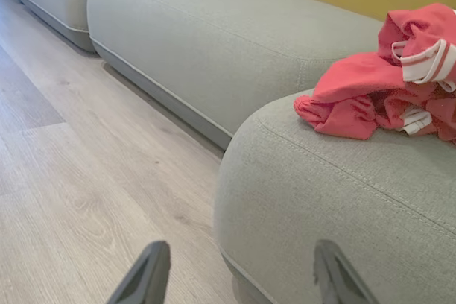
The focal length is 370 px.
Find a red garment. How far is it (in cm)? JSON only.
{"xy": [361, 100], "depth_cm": 40.8}
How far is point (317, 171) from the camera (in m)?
0.412
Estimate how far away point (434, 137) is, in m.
0.412
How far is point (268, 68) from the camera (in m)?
0.760
